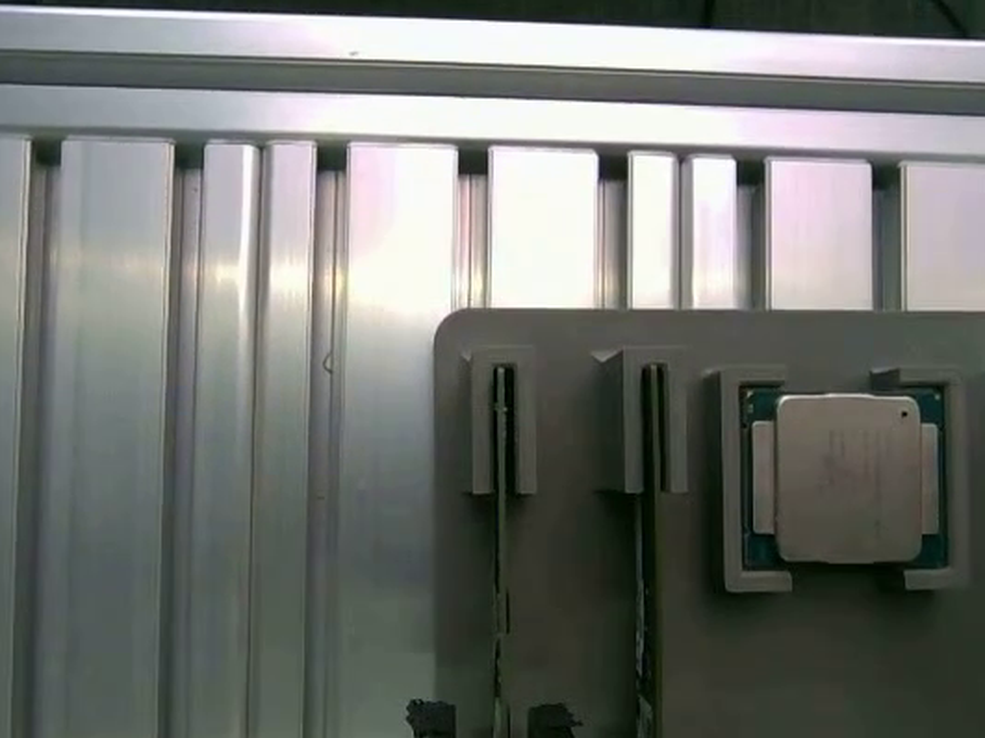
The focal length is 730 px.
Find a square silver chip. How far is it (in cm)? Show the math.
Location: (848, 449)
Opposite edges: (848, 395), (848, 562)
Size in pixels = 562 - 395 = 167 px
Real size ≈ 4.2 cm
Depth = focal length × real size / size in pixels = 730 × 4.2 / 167 = 18.4 cm
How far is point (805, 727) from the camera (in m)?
0.195
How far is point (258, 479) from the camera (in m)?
0.198
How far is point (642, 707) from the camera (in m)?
0.190
